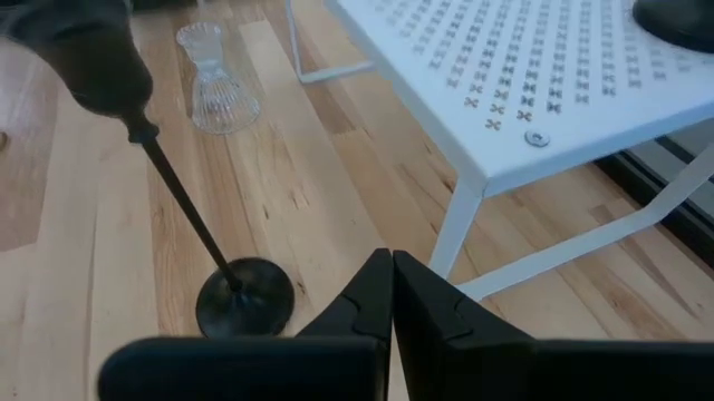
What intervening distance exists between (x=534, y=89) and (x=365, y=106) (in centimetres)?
25.0

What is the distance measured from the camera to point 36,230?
296mm

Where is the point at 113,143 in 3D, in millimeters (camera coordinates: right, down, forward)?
(-245, -61, 360)

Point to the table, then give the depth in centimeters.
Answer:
(491, 150), 14.0 centimeters

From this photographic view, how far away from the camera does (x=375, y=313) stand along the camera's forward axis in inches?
2.58

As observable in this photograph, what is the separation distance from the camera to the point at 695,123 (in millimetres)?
166

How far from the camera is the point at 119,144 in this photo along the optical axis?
0.359 metres

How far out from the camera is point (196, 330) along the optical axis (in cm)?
24.7

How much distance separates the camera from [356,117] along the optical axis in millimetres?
385

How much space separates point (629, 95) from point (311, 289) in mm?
219

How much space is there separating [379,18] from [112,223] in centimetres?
26.7

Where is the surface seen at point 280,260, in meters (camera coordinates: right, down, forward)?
(-0.060, 0.044, 0.281)

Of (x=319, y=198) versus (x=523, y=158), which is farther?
(x=319, y=198)

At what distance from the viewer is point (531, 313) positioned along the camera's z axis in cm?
25.6

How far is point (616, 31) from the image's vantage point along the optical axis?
19.8cm

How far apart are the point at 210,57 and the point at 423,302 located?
0.335 metres

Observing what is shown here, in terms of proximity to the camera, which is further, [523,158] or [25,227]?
[25,227]

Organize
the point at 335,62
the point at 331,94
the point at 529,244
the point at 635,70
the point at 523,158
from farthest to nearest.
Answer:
1. the point at 335,62
2. the point at 331,94
3. the point at 529,244
4. the point at 635,70
5. the point at 523,158
